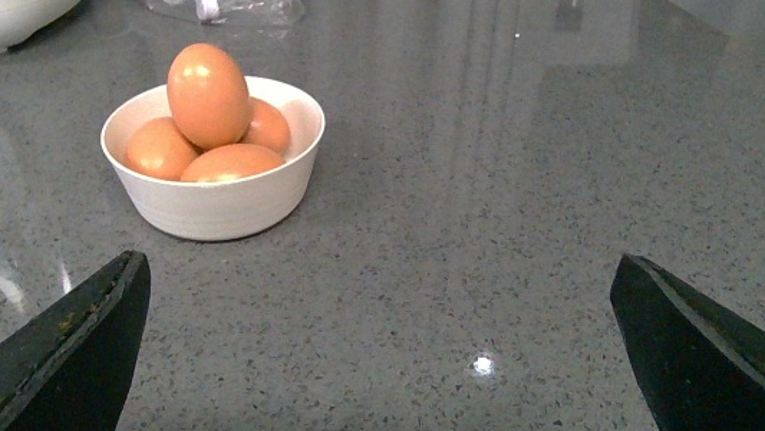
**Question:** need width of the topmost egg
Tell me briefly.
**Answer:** The topmost egg: about 4.0 cm.

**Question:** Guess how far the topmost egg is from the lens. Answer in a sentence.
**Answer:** It's 29.0 cm away.

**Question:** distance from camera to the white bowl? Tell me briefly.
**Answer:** 27.7 cm or so.

